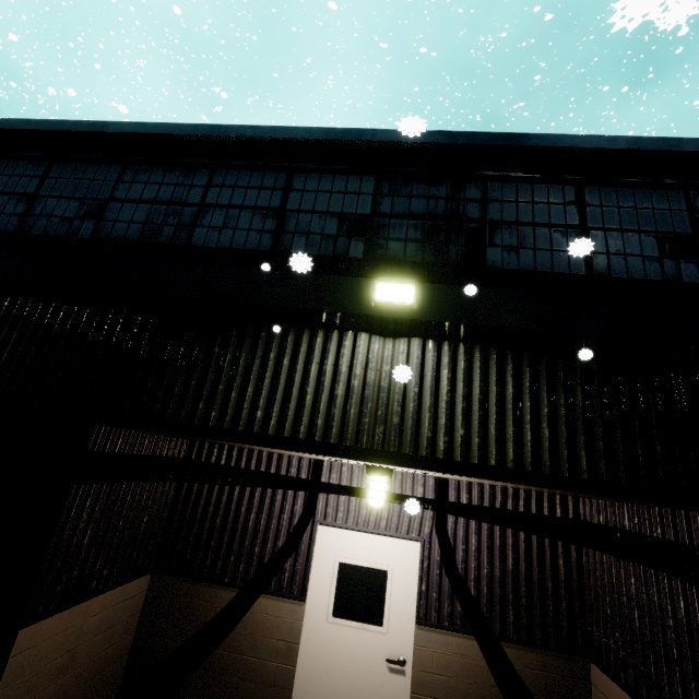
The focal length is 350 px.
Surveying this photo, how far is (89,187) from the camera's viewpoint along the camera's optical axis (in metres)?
5.26

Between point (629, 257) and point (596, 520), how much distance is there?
335cm

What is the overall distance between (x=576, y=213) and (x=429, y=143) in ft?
6.85

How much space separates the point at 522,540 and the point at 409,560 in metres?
1.61

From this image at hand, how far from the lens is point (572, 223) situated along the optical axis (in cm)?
438

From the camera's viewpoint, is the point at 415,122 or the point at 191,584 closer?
the point at 415,122

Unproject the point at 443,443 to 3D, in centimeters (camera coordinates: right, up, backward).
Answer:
(94, -94, -349)

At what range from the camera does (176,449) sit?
5418mm

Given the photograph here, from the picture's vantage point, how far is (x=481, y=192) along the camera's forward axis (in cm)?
465

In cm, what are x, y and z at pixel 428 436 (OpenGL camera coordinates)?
(80, -88, -353)

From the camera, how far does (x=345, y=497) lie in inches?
207

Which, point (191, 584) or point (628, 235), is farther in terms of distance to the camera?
point (191, 584)

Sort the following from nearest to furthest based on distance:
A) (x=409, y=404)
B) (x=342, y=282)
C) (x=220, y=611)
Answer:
1. (x=409, y=404)
2. (x=342, y=282)
3. (x=220, y=611)

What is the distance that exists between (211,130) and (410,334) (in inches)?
164

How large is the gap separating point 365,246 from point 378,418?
2.24 m

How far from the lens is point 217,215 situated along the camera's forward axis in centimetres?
488

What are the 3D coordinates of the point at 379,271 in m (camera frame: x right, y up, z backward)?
(0.36, 0.94, -4.21)

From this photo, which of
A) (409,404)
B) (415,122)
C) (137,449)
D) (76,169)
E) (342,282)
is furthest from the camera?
(76,169)

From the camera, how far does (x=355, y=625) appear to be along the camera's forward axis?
472cm

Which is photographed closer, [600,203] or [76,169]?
[600,203]

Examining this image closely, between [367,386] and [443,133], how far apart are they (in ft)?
11.6

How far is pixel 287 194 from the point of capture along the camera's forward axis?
4.90 metres

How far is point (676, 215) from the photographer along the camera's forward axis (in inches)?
169
